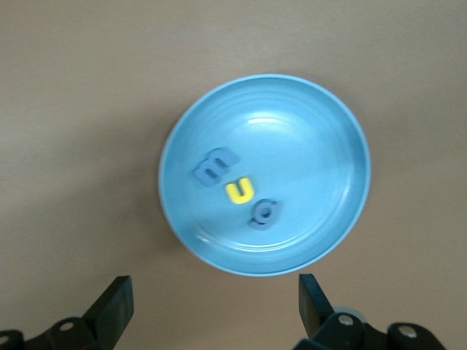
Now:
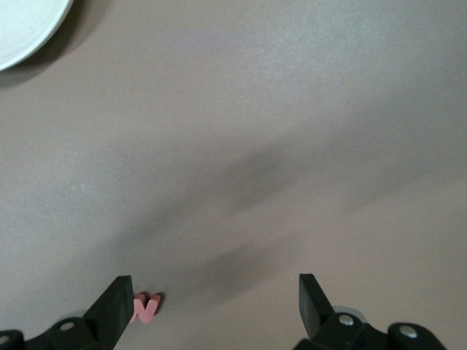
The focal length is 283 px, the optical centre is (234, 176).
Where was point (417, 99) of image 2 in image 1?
[81, 202]
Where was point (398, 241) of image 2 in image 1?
[75, 297]
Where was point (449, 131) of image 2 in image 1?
[108, 228]
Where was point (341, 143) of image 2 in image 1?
[23, 222]
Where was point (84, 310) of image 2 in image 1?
on the gripper
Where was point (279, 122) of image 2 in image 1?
out of view
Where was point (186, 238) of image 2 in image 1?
out of view
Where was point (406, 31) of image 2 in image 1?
[70, 154]
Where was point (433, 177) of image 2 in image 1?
[98, 257]
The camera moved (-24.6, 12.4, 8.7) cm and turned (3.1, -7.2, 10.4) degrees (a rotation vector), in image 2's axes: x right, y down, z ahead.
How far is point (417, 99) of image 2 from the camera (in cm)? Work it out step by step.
In image 1: (81, 202)
Lens distortion: small
Without the rotation = (81, 202) rotated by (-3.1, 7.2, -10.4) degrees = (131, 238)
Disparity in x = 131 - 417 = -286 px
Pixels from centre = 131 - 234 = -103 px
Depth = (focal length * move right - pixels from centre * move ahead) / disparity = (283 * (-24.6) - (-103) * 8.7) / (-286) = (-6961.8 - (-896.1)) / (-286) = -6065.7 / (-286) = 21.2 cm
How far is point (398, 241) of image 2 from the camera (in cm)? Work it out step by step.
In image 1: (75, 297)
Lens distortion: small
Without the rotation = (75, 297) rotated by (-3.1, 7.2, -10.4) degrees = (140, 331)
Disparity in x = 140 - 398 = -258 px
Pixels from centre = 140 - 234 = -94 px
Depth = (focal length * move right - pixels from centre * move ahead) / disparity = (283 * (-24.6) - (-94) * 8.7) / (-258) = (-6961.8 - (-817.8)) / (-258) = -6144 / (-258) = 23.8 cm
